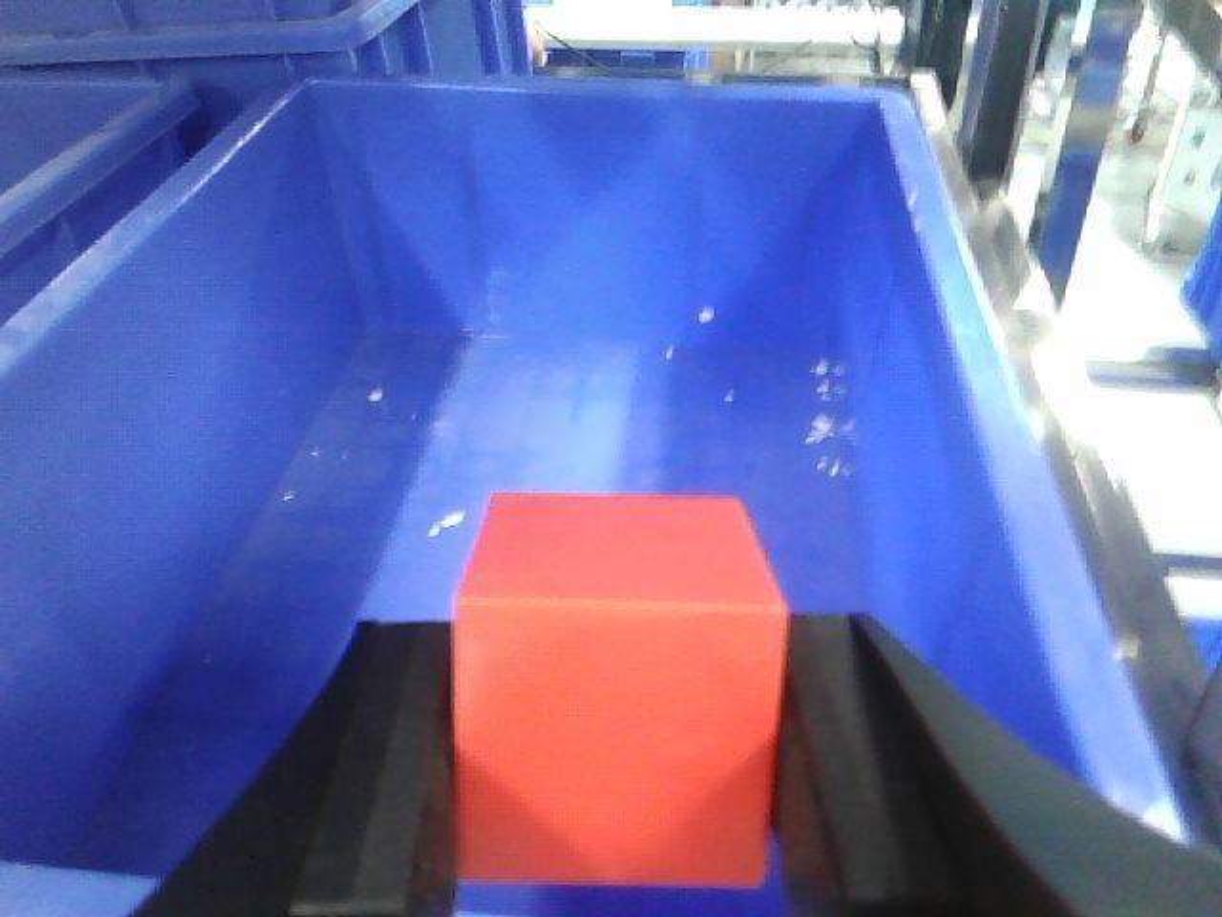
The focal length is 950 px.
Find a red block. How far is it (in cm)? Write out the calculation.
Position in the image: (619, 681)
Edges: (454, 686), (782, 692)
Size in pixels = √((782 - 454)² + (692 - 686)²) = 328 px
Actual size ≈ 3.6 cm
Depth = focal length × actual size / size in pixels = 950 × 3.6 / 328 = 10.4 cm
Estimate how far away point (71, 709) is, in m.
0.361
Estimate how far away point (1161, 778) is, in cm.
20.3
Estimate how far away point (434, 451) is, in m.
0.536
